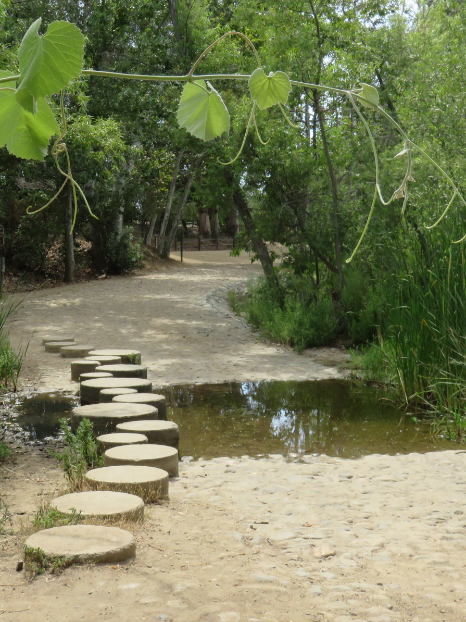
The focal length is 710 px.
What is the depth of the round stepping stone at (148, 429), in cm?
407.0
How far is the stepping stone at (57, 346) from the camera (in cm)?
760.2
